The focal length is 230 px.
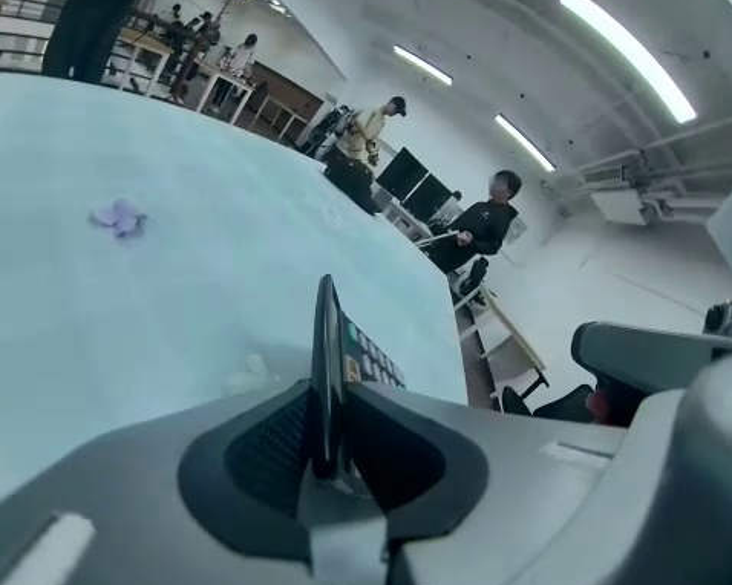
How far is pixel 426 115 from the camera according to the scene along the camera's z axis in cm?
408.5

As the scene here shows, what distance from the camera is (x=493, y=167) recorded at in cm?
415.0

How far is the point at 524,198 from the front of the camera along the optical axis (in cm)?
420.5

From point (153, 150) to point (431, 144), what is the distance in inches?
209.84

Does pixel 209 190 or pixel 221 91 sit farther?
pixel 221 91

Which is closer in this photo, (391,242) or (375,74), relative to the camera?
(391,242)

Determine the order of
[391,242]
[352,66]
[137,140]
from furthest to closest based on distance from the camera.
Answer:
1. [352,66]
2. [391,242]
3. [137,140]

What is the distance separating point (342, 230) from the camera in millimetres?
463

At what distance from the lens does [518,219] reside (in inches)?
173.09

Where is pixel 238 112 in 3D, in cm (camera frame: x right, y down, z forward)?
(-194.0, -284.8, 264.4)

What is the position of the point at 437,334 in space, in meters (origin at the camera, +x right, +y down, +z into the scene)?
(0.133, 0.079, 0.430)

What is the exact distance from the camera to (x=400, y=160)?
215.8 cm

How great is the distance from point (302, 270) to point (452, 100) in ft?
18.55

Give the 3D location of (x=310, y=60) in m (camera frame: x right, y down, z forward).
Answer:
(-1.142, -5.638, 3.903)

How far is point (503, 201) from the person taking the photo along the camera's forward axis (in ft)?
5.79

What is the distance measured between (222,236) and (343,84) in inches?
241.94

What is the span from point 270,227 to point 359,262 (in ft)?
0.58

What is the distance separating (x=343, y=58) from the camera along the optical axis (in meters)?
3.42

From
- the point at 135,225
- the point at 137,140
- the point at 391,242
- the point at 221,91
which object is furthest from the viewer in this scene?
the point at 221,91

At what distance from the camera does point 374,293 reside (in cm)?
35.9

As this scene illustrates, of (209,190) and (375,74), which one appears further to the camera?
(375,74)

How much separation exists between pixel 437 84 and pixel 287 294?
18.778ft

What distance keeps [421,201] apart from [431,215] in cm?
18.4
